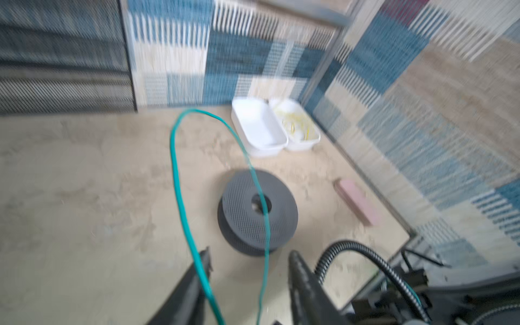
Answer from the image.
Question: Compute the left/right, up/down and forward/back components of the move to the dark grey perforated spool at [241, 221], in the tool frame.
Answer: Left: 0.6 inches / down: 8.6 inches / forward: 9.7 inches

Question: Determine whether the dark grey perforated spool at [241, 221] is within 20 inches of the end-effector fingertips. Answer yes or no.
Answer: Yes

